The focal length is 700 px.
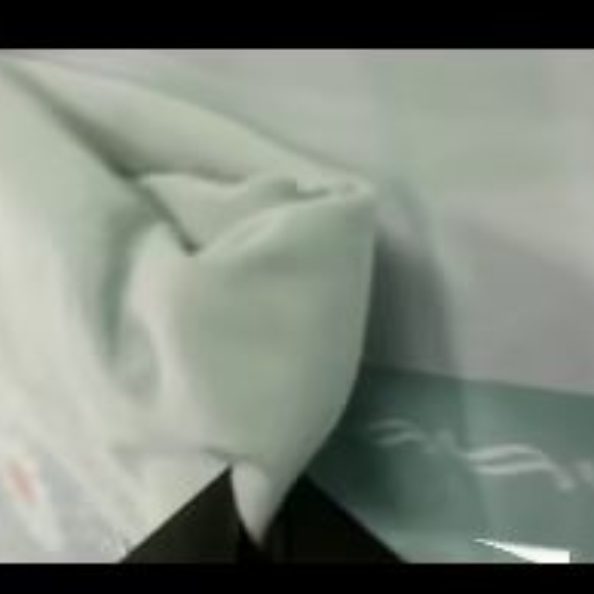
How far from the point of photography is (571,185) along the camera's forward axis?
122 millimetres

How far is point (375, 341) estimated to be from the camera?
171mm

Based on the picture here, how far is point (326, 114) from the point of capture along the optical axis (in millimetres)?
156

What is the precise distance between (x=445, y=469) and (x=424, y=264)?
5.0 cm

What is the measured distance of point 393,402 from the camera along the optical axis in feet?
0.566

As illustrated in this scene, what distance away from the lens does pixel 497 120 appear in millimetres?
127

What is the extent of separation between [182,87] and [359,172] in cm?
5.8

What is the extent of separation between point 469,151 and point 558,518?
0.256 ft

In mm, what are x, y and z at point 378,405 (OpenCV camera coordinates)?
(20, 27, 176)

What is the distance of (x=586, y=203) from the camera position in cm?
12.2

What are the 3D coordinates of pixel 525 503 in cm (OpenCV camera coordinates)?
(4.9, 4.5, 15.2)

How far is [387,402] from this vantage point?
174 mm

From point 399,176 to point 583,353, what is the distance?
50 mm

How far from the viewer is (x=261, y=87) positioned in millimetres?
167

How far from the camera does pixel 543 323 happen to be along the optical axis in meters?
0.137

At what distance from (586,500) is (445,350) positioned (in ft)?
0.134

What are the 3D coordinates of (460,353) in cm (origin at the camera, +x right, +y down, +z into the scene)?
(3.5, 1.2, 15.4)
